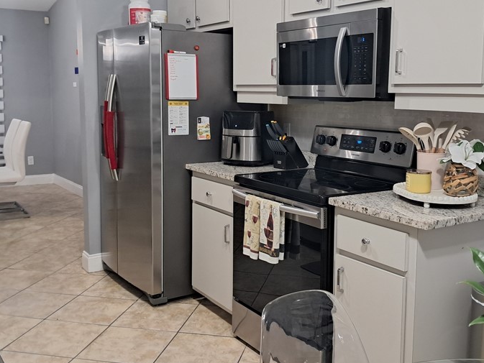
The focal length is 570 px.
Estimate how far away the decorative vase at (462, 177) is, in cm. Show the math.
Edges: (442, 179), (478, 179)
True size ≈ 15.0 cm
Size in the image = 478 - 442 = 36 px
Depth = focal length × true size / size in the image = 570 × 15.0 / 36 = 237.5 cm
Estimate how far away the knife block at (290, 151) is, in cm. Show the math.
Edges: (272, 163), (308, 163)
True size ≈ 21.5 cm
Size in the image = 308 - 272 = 36 px
Depth = focal length × true size / size in the image = 570 × 21.5 / 36 = 340.4 cm
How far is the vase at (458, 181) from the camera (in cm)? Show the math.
Edges: (442, 179), (478, 179)
True size ≈ 15.0 cm
Size in the image = 478 - 442 = 36 px
Depth = focal length × true size / size in the image = 570 × 15.0 / 36 = 237.5 cm
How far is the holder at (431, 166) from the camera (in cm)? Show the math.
Edges: (431, 152), (431, 189)
True size ≈ 17.0 cm
Size in the image = 189 - 152 = 37 px
Depth = focal length × true size / size in the image = 570 × 17.0 / 37 = 261.9 cm
